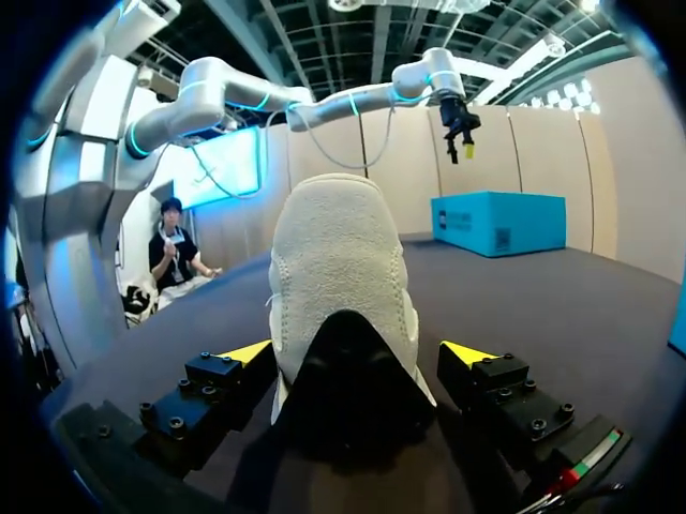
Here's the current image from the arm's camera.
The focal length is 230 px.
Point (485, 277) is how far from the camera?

314 mm.

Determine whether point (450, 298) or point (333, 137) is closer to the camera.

Point (450, 298).

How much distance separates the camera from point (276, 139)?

1805 mm.

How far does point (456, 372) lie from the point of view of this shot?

86 mm.

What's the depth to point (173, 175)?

1641 mm.

